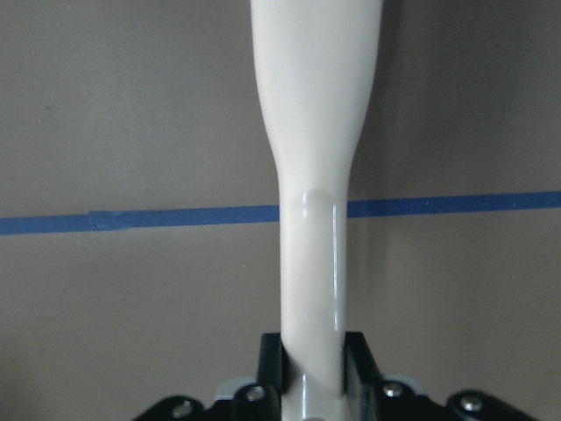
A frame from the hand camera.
> Pixel (422,400) or pixel (518,265): which one is farther away from the camera?
pixel (518,265)
> How far does pixel (22,327) lie from the point of view of this shot, in centimetres?
23.3
> From the camera's point of view, which is nearer: pixel (173,93) or pixel (336,49)?
pixel (336,49)
> For this image, determine the depth of pixel (159,360). (in centimetres)
24.9
